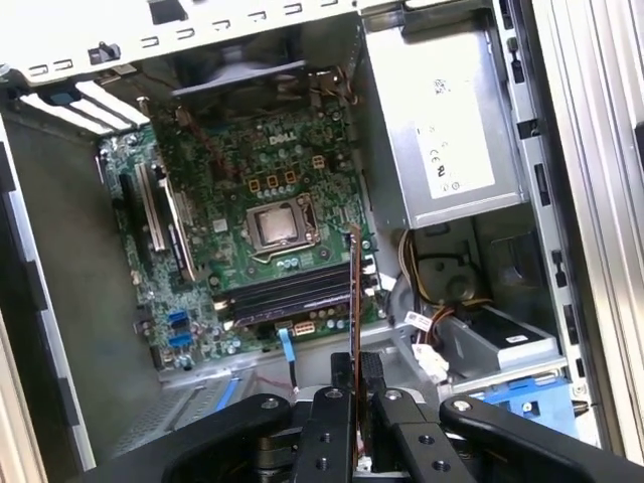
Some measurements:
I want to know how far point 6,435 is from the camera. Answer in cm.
24.0 cm
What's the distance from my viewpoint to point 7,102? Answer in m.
0.278 m
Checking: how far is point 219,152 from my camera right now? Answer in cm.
39.7 cm
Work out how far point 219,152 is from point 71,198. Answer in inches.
5.4 in
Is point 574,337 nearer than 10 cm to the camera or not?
No
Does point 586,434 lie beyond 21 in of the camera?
No
